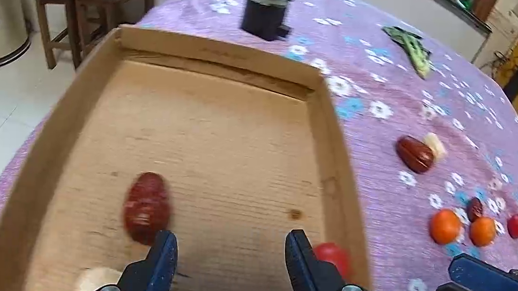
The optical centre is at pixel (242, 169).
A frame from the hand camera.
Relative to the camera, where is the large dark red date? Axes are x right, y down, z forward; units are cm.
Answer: (-4.5, 2.4, 15.2)
